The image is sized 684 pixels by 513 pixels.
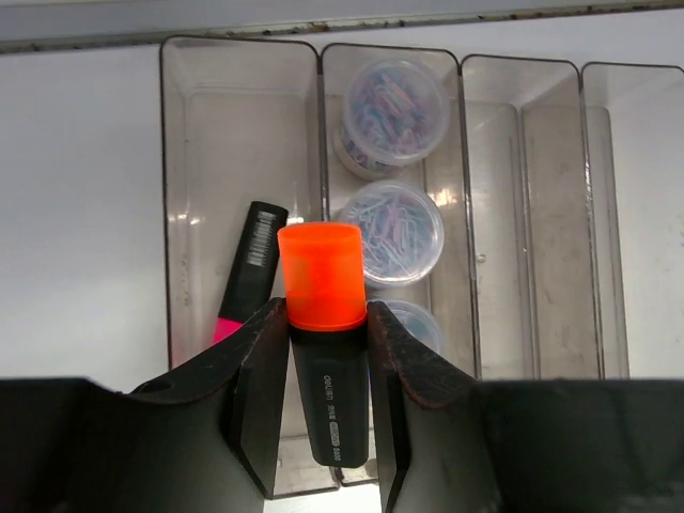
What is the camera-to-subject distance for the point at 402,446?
0.073m

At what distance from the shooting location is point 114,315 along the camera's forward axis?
9.63 inches

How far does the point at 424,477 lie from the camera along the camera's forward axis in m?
0.063

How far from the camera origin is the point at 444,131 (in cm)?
23.4

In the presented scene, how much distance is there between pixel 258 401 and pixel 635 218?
0.335 metres

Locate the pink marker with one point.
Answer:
(247, 273)

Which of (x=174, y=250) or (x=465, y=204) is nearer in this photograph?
(x=174, y=250)

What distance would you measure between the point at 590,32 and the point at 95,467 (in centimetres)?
40.2

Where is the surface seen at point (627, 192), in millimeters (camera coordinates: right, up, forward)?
(218, 54, 319)

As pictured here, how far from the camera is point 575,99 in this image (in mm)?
258

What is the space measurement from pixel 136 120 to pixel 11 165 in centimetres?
7.3

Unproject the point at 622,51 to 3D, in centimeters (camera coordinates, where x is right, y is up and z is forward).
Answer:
(21.8, 16.5, 32.4)

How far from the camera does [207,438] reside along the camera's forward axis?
6.6cm

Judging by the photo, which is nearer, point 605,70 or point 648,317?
point 605,70

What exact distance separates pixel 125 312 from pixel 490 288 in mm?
236

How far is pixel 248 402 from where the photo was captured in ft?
0.299

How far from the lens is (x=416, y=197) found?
230 mm

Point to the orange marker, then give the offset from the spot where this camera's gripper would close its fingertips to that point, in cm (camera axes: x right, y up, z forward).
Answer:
(323, 322), offset (-0.1, -0.2, -1.9)
